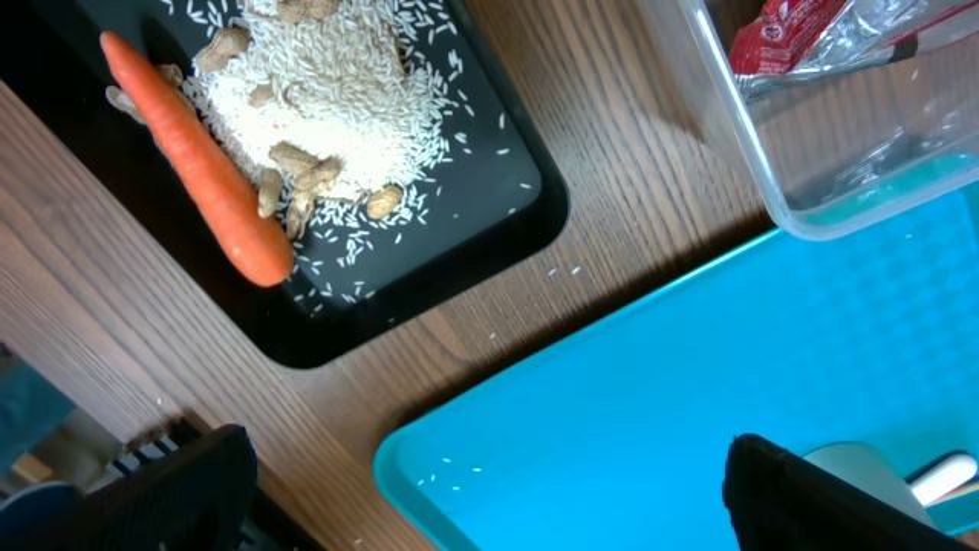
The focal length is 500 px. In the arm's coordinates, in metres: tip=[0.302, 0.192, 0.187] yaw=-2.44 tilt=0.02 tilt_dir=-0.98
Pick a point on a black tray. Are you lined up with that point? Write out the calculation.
Black tray: at (494, 219)
Spot straight below the gripper: (489, 187)
Offset right in the picture ~ 0.003 m
Offset up in the picture ~ -0.018 m
Picture right, in the arm's axes = (cos(yaw), sin(yaw)) = (cos(-2.44), sin(-2.44)) = (-0.764, -0.645)
Picture up, in the arm's axes = (-sin(yaw), cos(yaw)) = (0.645, -0.764)
Move = offset right * picture right + offset up * picture up = 0.003 * (-0.764, -0.645) + (-0.018) * (0.645, -0.764) = (-0.014, 0.012) m
Target = tip + move = (0.302, 0.192) + (-0.014, 0.012) = (0.288, 0.204) m
Length of the move = sqrt((-0.014)**2 + 0.012**2) = 0.018 m
Lined up (within 0.02 m)? 0.018 < 0.02, so yes
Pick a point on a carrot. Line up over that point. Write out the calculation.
Carrot: at (250, 236)
Spot straight below the gripper: (489, 187)
Offset right in the picture ~ -0.123 m
Offset up in the picture ~ -0.019 m
Picture right, in the arm's axes = (cos(yaw), sin(yaw)) = (cos(-2.44), sin(-2.44)) = (-0.764, -0.645)
Picture up, in the arm's axes = (-sin(yaw), cos(yaw)) = (0.645, -0.764)
Move = offset right * picture right + offset up * picture up = -0.123 * (-0.764, -0.645) + (-0.019) * (0.645, -0.764) = (0.082, 0.094) m
Target = tip + move = (0.302, 0.192) + (0.082, 0.094) = (0.384, 0.286) m
Length of the move = sqrt(0.082**2 + 0.094**2) = 0.125 m
Already lined up (within 0.02 m)? 0.125 >= 0.02, so no
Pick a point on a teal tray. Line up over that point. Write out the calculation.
Teal tray: at (803, 345)
Spot straight below the gripper: (489, 187)
Offset right in the picture ~ 0.199 m
Offset up in the picture ~ -0.099 m
Picture right, in the arm's axes = (cos(yaw), sin(yaw)) = (cos(-2.44), sin(-2.44)) = (-0.764, -0.645)
Picture up, in the arm's axes = (-sin(yaw), cos(yaw)) = (0.645, -0.764)
Move = offset right * picture right + offset up * picture up = 0.199 * (-0.764, -0.645) + (-0.099) * (0.645, -0.764) = (-0.216, -0.053) m
Target = tip + move = (0.302, 0.192) + (-0.216, -0.053) = (0.086, 0.139) m
Length of the move = sqrt((-0.216)**2 + (-0.053)**2) = 0.222 m
Already lined up (within 0.02 m)? 0.222 >= 0.02, so no
